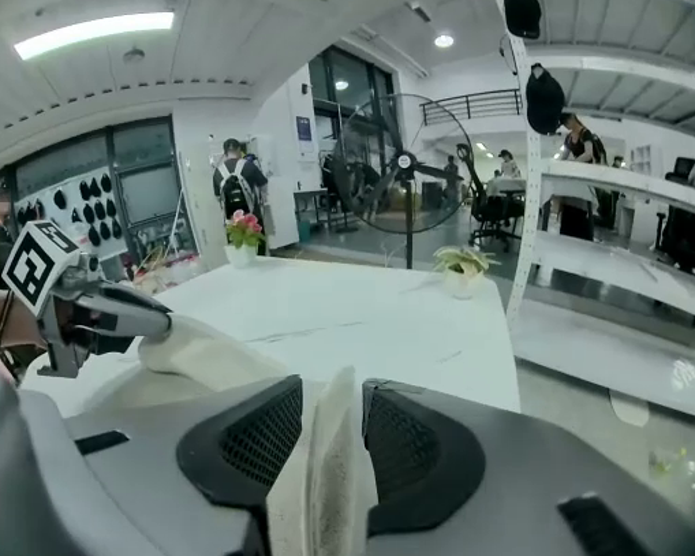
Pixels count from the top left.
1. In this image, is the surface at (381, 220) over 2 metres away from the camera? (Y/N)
N
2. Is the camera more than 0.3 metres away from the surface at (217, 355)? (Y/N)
N
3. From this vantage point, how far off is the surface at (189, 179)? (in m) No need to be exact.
1.9 metres
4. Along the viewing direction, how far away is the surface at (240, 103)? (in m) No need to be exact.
2.3 metres
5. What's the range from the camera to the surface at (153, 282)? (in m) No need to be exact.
1.9 metres
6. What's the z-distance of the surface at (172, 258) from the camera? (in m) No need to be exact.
2.2 metres
